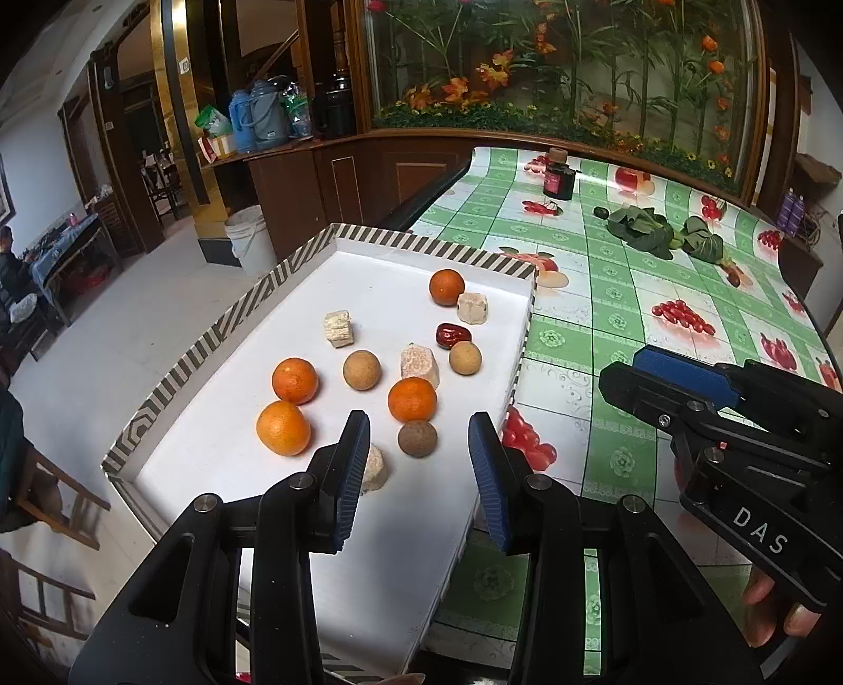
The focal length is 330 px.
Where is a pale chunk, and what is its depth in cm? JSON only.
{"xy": [472, 308], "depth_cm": 26.8}
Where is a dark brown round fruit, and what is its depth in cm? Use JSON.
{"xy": [417, 436], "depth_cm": 18.3}
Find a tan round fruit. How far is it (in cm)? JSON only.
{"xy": [361, 370], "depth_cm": 21.4}
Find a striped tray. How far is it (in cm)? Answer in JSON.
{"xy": [222, 328], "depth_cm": 22.8}
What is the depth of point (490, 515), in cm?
8.1
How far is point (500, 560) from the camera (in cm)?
14.9
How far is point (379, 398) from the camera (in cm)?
22.2
